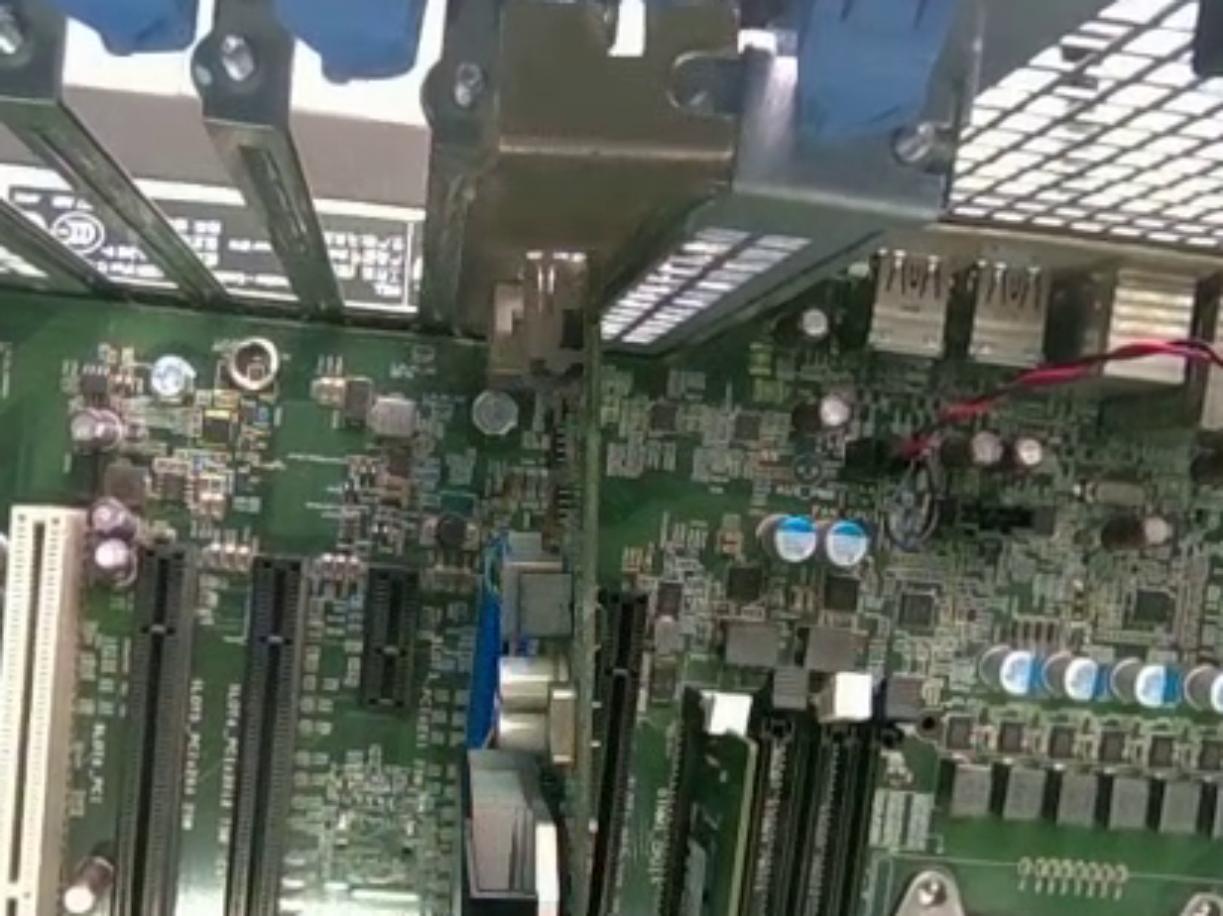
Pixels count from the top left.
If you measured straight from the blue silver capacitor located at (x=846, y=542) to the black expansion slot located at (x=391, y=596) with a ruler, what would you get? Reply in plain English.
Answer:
The segment joining the blue silver capacitor located at (x=846, y=542) and the black expansion slot located at (x=391, y=596) has a length of 0.08m.
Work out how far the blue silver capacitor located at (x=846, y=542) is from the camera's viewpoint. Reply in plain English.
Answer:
Along the camera's viewing axis, the blue silver capacitor located at (x=846, y=542) is 0.21m out.
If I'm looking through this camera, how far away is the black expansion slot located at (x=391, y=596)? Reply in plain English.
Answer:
The camera's distance to the black expansion slot located at (x=391, y=596) comes out to 0.21m.
